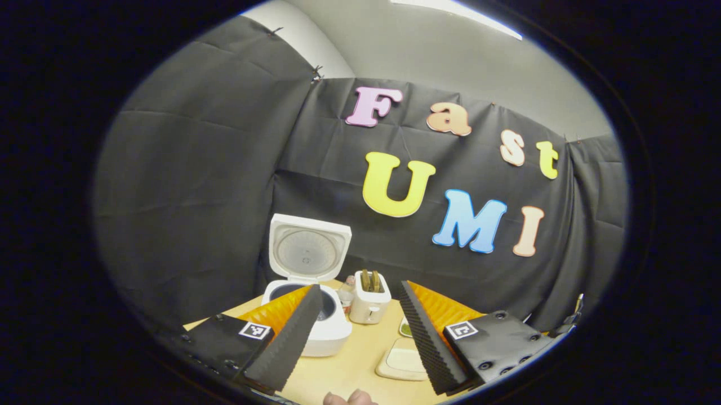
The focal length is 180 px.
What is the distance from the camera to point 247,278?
913 mm

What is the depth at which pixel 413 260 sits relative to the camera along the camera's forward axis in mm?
910

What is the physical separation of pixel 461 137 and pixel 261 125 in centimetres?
114.1

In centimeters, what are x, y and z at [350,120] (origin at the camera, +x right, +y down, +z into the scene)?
(-6.3, -62.2, 102.7)

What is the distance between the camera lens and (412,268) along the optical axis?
35.81 inches

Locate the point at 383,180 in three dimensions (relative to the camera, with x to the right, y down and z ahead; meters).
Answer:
(0.123, -0.154, 0.955)

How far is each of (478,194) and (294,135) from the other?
3.971ft

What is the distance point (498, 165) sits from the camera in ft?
2.51

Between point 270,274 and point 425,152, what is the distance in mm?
1331

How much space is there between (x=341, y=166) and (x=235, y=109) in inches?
28.13

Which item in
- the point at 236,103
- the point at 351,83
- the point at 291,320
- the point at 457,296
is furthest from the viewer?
the point at 351,83

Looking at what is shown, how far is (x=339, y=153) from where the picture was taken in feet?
3.37

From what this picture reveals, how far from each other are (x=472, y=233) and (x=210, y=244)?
54.29 inches

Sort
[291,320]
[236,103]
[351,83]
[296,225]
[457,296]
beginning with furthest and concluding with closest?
[351,83]
[457,296]
[236,103]
[296,225]
[291,320]

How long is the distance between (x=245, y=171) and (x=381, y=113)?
884mm

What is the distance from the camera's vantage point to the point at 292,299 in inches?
4.37

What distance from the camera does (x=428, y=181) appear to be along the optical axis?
0.90m

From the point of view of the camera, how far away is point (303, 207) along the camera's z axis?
3.469 feet

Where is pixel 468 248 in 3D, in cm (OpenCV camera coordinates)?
(58.0, 26.3, 82.0)

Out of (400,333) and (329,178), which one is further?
(329,178)

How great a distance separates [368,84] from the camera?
101.0cm

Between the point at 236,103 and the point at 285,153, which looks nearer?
the point at 236,103

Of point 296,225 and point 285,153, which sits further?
point 285,153
